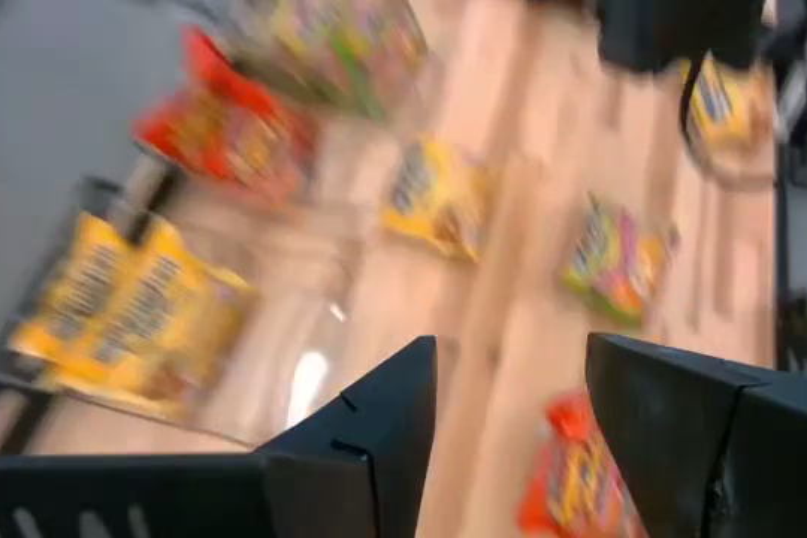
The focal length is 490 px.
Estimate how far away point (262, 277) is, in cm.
52.8
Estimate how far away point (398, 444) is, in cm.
7.0
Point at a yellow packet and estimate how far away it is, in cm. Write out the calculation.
Position in the image: (78, 293)
Edge pixels: (38, 357), (111, 227)
Span in the image = √((111 - 38)² + (357 - 227)²) = 149 px
Real span ≈ 11.8 cm
Distance = focal length × real span / span in the image = 490 × 11.8 / 149 = 38.8 cm
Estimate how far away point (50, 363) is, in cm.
38.2
